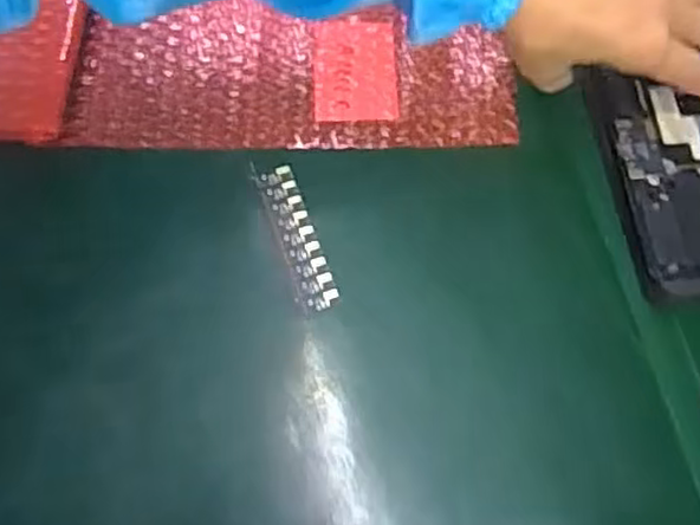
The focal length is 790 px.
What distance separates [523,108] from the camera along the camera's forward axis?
0.465 meters

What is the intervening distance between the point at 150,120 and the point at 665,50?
28.2cm

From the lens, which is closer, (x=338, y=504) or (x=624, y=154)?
(x=338, y=504)

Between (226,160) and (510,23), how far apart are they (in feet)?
0.584

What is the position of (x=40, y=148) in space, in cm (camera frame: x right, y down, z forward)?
(-18.3, -6.8, 45.4)

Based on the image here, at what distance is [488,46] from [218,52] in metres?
0.166

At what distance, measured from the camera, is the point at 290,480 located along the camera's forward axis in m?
0.403

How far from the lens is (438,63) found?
18.84 inches

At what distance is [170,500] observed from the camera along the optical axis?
1.327ft

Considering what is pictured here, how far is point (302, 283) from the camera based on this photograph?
0.432 meters

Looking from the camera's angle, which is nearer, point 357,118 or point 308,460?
point 308,460

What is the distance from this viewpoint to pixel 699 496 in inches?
16.05

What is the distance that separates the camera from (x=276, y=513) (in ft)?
1.306

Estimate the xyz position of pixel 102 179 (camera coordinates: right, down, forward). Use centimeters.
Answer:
(-14.7, -4.9, 45.6)

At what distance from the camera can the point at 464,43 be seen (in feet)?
1.582

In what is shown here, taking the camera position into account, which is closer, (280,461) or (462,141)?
(280,461)

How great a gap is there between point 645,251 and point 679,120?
8.3 centimetres

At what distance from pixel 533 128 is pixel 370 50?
108 millimetres

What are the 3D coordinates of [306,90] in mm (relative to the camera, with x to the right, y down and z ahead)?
(-26, -104, 470)

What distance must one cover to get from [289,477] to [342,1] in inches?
9.38

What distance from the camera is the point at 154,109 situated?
0.465 meters
